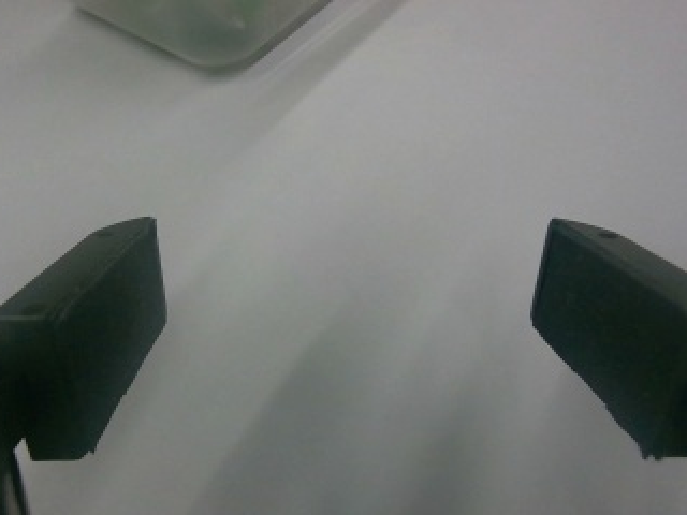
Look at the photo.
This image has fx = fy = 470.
depth to the spot at pixel x=106, y=172 (centimetres) = 17.6
camera range to the bin at pixel x=209, y=26 (centimetres) = 18.3
farther of the spot at pixel x=123, y=346 and the spot at pixel x=269, y=335 = spot at pixel x=269, y=335
depth reading for the spot at pixel x=400, y=267 (centimetres) = 14.6
estimated depth of the spot at pixel x=445, y=110 (centimetres) = 18.2
the spot at pixel x=400, y=267 ↔ the bin at pixel x=209, y=26 distance (centimetres) = 12.4
